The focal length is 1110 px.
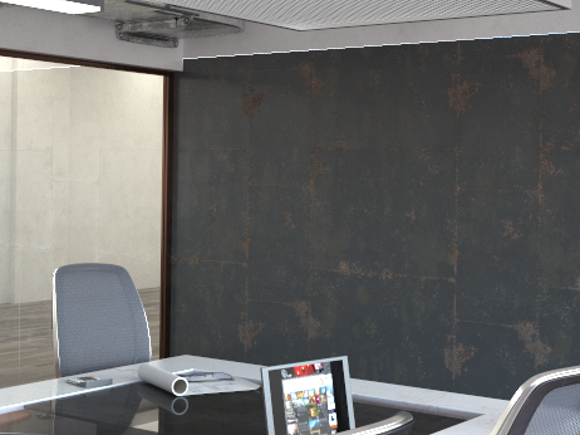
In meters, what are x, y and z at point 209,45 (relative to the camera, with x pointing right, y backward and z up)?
(-0.66, -8.95, 1.39)

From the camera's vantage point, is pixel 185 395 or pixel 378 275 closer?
pixel 185 395

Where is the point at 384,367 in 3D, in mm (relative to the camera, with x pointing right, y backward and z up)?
(679, -8080, -1077)

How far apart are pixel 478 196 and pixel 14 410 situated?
4427mm

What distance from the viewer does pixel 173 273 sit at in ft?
30.2

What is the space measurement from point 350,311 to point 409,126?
4.68 ft

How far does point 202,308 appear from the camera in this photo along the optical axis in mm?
9036

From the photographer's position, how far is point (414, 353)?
793cm

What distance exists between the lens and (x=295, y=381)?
3317 millimetres

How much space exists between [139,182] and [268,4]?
4.39m

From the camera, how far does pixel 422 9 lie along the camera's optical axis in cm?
482

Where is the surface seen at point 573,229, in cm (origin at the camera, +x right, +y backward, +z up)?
(182, -725, -7)

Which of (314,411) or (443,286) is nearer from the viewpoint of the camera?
(314,411)

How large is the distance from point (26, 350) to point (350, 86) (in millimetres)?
3037

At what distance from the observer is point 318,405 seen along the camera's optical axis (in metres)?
3.37

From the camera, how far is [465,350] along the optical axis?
771 centimetres

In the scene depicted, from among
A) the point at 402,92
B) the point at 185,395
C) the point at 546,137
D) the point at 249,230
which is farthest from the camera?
the point at 249,230

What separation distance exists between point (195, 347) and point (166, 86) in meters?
2.15

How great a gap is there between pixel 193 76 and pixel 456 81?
2.36 meters

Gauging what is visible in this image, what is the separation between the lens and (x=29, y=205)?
7961 mm

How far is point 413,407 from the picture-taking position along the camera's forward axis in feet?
13.5

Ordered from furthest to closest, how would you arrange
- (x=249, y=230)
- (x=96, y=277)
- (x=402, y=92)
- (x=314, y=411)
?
(x=249, y=230), (x=402, y=92), (x=96, y=277), (x=314, y=411)

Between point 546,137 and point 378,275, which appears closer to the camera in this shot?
point 546,137
